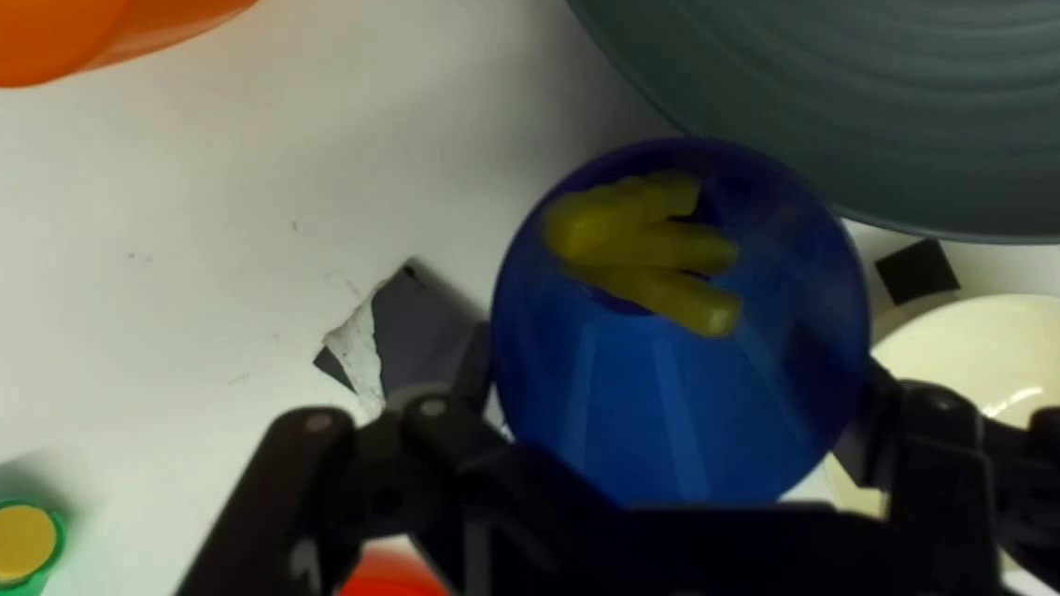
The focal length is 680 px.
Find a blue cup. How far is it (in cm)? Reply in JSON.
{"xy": [687, 417], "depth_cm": 15.4}
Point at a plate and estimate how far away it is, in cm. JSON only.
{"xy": [883, 52], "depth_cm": 17.9}
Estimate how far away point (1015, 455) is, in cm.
11.2
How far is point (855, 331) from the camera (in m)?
0.136
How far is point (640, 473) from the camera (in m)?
0.150
